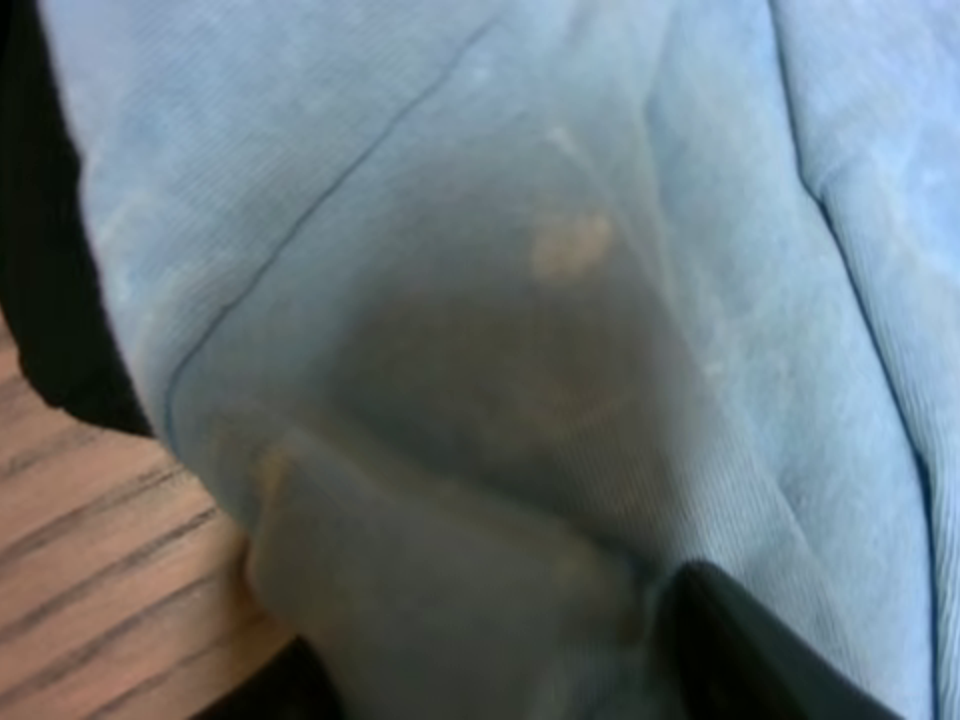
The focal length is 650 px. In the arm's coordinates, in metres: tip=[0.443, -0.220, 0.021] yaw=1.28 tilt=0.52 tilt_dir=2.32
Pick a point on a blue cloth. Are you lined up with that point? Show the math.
Blue cloth: pixel (617, 289)
Where the gripper would land: (544, 595)
Offset right in the picture ≈ 0.008 m
Offset up in the picture ≈ 0.044 m
Picture right, in the arm's axes = (cos(yaw), sin(yaw)) = (cos(1.28), sin(1.28)) = (0.287, 0.958)
Picture up, in the arm's axes = (-sin(yaw), cos(yaw)) = (-0.958, 0.287)
Move = offset right × picture right + offset up × picture up = 0.008 × (0.287, 0.958) + 0.044 × (-0.958, 0.287) = (-0.040, 0.020) m
Target = tip + move = (0.443, -0.220) + (-0.040, 0.020) = (0.403, -0.200) m
Distance to move = √((-0.040)² + 0.020²) = 0.045 m
Lined up (within 0.02 m)? 0.045 ≥ 0.02, so no
